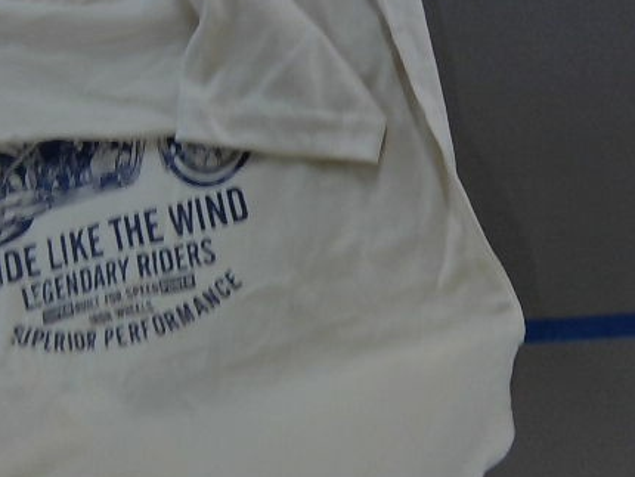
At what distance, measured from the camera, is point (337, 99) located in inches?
12.27

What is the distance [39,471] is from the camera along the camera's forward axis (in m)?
0.356

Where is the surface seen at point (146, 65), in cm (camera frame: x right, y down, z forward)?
(-8.4, -8.6, 34.7)

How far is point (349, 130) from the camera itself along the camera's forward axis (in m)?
0.311

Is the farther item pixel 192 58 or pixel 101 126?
pixel 101 126

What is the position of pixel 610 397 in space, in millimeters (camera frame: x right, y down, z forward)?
(127, 69, 287)

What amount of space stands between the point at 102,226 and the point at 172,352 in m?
0.075

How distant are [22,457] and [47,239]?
0.111 m

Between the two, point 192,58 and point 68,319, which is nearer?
point 192,58

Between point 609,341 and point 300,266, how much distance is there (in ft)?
0.469

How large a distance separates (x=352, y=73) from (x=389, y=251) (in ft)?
0.273

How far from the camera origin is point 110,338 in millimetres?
358

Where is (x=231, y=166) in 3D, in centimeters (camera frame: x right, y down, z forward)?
(-4.1, -3.5, 33.4)

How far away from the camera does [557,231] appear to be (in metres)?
0.294

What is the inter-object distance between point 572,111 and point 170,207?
0.649 feet

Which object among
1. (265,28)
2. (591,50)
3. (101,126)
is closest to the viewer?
(591,50)

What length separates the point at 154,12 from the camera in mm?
345

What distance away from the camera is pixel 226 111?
0.331 metres

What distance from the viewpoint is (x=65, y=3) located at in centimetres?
35.8

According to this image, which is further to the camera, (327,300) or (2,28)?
(2,28)

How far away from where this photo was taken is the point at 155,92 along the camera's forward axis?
0.345m

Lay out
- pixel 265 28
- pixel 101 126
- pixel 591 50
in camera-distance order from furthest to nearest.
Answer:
pixel 101 126 > pixel 265 28 > pixel 591 50

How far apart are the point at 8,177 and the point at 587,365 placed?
305 millimetres
